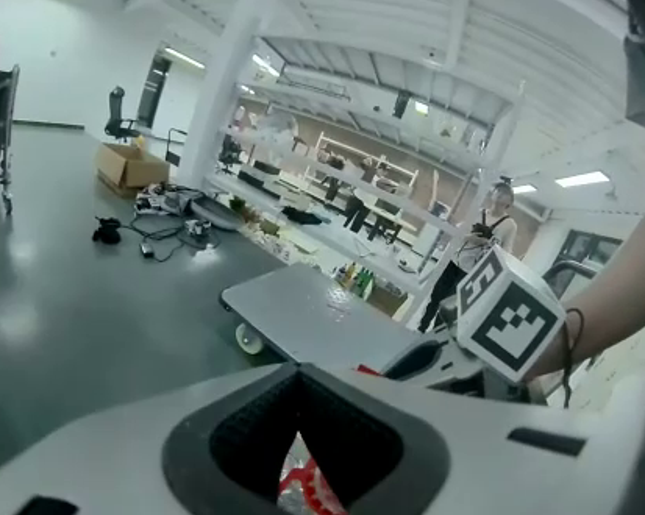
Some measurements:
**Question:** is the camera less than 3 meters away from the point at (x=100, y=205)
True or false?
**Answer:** True.

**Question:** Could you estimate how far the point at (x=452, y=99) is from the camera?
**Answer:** I'd say 1.41 meters.

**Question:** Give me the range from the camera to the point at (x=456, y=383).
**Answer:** Close to 0.18 meters.

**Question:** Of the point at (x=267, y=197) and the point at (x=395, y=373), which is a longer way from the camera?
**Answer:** The point at (x=267, y=197) is more distant.

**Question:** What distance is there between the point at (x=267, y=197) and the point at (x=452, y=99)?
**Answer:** roughly 1.59 meters

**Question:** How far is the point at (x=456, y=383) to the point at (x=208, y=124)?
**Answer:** Just about 2.10 meters.

